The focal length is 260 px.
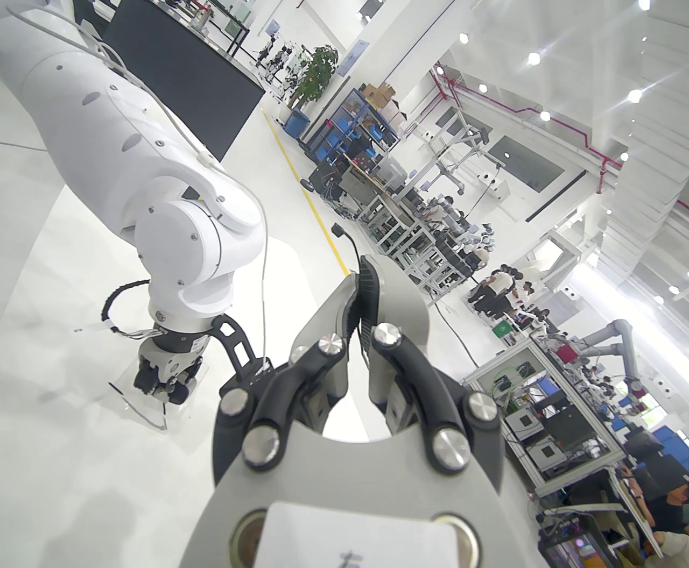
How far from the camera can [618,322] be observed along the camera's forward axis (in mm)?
2232

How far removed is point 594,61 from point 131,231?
5.88m

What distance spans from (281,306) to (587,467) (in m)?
3.11

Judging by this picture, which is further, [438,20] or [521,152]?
[521,152]

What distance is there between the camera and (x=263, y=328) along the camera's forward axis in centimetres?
57.8

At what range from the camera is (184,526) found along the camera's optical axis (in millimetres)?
265

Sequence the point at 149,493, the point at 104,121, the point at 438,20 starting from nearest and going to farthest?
the point at 104,121, the point at 149,493, the point at 438,20

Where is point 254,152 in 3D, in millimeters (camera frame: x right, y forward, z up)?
(-1362, 3719, 1726)

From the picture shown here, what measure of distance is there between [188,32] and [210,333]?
4.925 ft

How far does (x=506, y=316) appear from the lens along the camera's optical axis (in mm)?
5508

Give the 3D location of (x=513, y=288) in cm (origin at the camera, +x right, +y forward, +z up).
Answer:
(344.0, 521.3, -39.3)

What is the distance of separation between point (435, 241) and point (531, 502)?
3.17 metres

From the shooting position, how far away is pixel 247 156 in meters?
3.41

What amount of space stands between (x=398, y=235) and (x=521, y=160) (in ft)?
12.18

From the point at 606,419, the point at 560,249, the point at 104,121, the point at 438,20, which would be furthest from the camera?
the point at 560,249

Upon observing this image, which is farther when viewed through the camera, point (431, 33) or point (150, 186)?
point (431, 33)

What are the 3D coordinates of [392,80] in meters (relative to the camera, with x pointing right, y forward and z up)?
(0.859, 4.777, 3.609)

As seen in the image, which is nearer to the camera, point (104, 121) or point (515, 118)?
point (104, 121)

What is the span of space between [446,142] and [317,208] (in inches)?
143.79

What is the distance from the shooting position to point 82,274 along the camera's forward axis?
0.37 meters

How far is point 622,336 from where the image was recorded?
7.155ft

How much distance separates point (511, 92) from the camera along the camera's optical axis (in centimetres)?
526.3

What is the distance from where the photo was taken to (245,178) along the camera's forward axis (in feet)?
9.40
